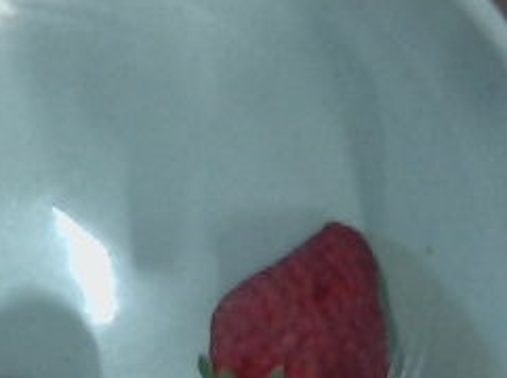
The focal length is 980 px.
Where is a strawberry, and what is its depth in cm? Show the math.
Location: (295, 362)
Opposite edges: (227, 292), (387, 362)
Size in pixels = √((387 - 227)² + (362 - 292)²) = 175 px
Physical size ≈ 2.7 cm
Depth = focal length × physical size / size in pixels = 980 × 2.7 / 175 = 15.1 cm
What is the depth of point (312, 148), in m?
0.155
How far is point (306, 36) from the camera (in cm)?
14.4
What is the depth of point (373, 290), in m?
0.157
